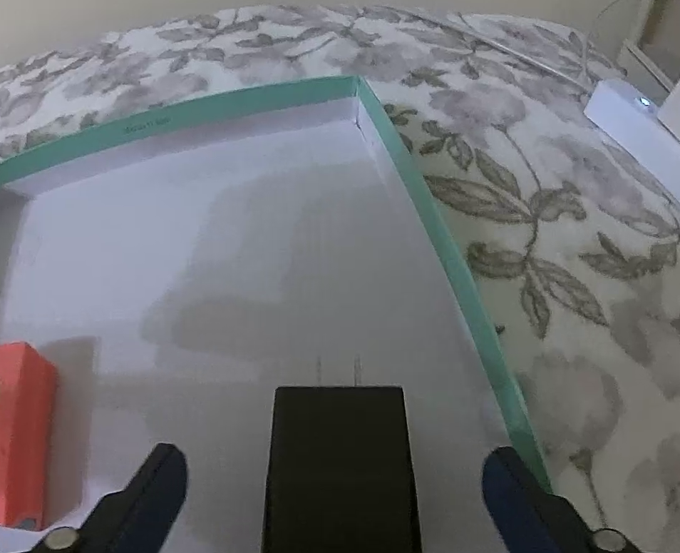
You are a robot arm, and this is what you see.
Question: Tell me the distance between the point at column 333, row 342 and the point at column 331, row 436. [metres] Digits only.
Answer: 0.05

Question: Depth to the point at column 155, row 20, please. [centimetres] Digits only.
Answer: 36

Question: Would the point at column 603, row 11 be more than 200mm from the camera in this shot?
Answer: yep

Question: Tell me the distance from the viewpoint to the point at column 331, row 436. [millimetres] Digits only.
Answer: 114

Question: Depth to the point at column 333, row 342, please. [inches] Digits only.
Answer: 6

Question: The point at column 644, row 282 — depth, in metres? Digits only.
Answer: 0.19

